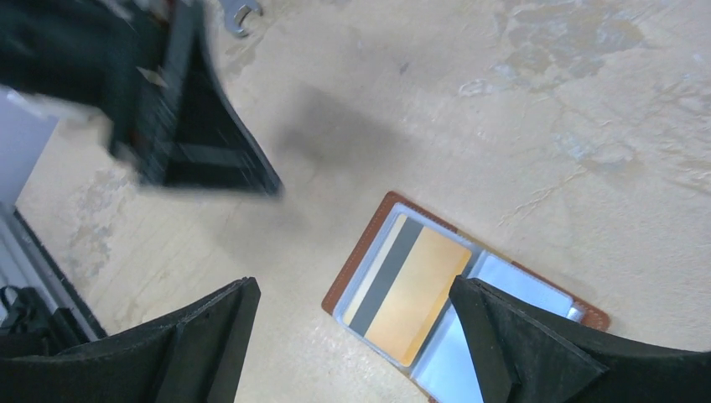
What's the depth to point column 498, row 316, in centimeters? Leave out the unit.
10.3
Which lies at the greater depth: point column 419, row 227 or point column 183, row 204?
point column 183, row 204
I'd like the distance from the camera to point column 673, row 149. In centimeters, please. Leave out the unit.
21.0
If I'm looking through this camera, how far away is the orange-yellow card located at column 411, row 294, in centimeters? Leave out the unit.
23.7
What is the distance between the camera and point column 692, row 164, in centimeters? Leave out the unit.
20.5
